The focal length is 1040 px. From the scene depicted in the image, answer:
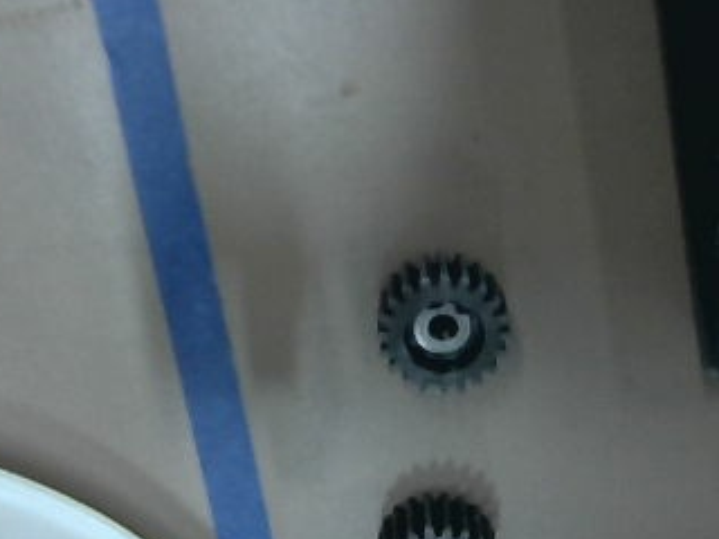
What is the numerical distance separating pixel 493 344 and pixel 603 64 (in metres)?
0.049

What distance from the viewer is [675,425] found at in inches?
7.28

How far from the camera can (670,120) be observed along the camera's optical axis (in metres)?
0.159

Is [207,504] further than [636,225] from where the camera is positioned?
Yes

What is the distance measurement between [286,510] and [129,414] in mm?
34

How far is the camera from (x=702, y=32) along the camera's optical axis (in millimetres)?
150

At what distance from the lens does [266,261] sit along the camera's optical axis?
17.6 cm

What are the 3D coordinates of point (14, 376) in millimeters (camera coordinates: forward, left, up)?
(185, 60, -19)

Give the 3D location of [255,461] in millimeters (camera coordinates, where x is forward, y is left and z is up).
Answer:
(190, 19, -35)

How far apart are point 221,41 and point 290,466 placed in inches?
3.03

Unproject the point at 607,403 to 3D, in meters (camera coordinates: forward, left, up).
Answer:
(0.184, -0.044, -0.024)

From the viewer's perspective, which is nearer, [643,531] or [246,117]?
[246,117]

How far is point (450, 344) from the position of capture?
17.4 centimetres

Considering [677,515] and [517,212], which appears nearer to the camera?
[517,212]

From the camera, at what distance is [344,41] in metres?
0.162

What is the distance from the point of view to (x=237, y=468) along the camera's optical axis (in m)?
0.191

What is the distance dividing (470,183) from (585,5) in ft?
0.110

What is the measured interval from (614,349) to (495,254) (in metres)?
0.028

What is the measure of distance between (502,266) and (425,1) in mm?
46

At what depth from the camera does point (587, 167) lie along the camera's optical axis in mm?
168

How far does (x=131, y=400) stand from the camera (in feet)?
0.612
